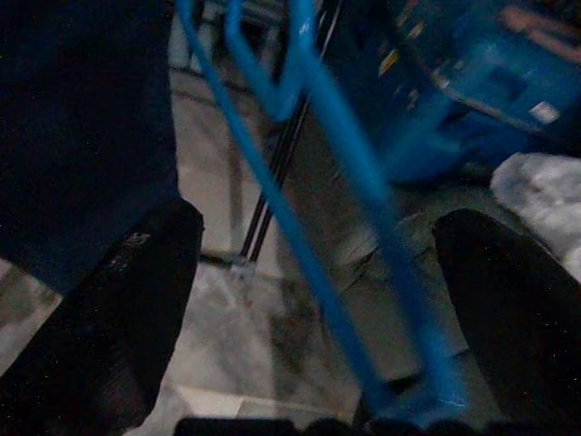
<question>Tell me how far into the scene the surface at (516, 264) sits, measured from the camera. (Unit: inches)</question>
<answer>Maybe 2.7 inches.</answer>
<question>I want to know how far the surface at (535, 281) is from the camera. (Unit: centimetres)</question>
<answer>It's about 6.6 centimetres away.</answer>
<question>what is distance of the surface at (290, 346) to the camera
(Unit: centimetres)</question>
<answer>Its depth is about 82.7 centimetres.</answer>
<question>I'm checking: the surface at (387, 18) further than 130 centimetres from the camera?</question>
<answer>No</answer>
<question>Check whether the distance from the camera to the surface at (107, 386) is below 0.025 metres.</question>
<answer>No</answer>
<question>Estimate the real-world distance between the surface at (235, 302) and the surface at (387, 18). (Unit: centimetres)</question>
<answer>About 64.1 centimetres apart.</answer>
